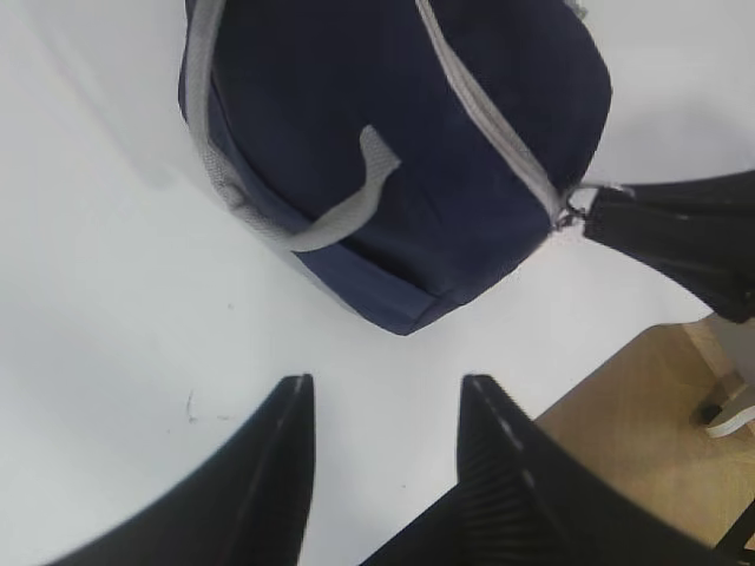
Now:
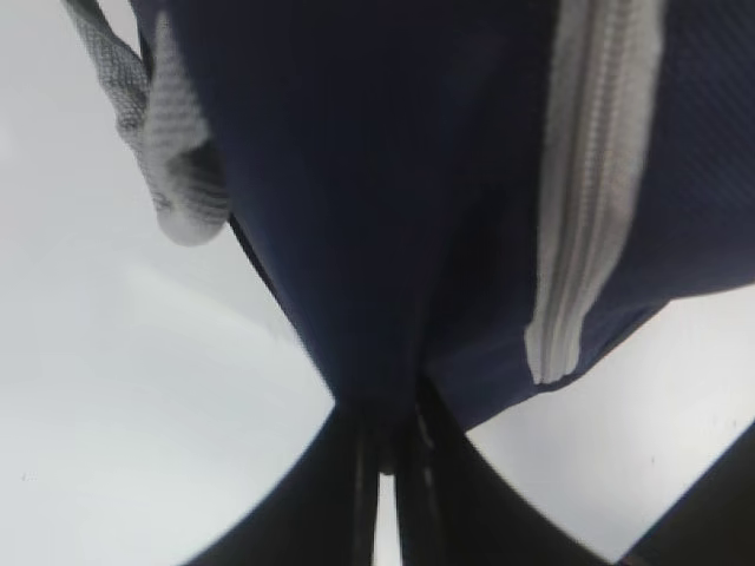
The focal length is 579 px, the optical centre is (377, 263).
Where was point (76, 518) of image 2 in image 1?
out of view
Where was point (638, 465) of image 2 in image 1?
[386, 496]
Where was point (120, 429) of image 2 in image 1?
[3, 402]
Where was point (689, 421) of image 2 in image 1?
[425, 470]
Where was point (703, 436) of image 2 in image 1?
[432, 483]
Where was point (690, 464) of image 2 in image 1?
[420, 501]
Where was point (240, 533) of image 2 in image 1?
on the gripper
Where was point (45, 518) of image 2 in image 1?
out of view
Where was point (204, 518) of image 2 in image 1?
[52, 485]
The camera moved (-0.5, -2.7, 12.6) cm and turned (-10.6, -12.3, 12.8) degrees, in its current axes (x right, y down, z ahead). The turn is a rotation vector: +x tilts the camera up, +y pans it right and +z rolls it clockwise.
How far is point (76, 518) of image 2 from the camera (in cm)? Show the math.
Same point in image 1: out of view, so can't triangulate
Depth by eye ≈ 28.2 cm
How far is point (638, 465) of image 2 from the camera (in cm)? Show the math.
Same point in image 1: (386, 496)
Lens distortion: small
Without the rotation = (386, 496) rotated by (10.6, 12.3, -12.8) degrees = (547, 364)
Disparity in y = 364 - 465 = -101 px
Pixels from centre = 364 - 263 = 101 px
Depth = (focal length × move down - pixels from centre × move ahead) / disparity = (579 × (-2.7) - 101 × 12.6) / (-101) = (-1563.3 - 1272.6) / (-101) = -2835.9 / (-101) = 28.1 cm
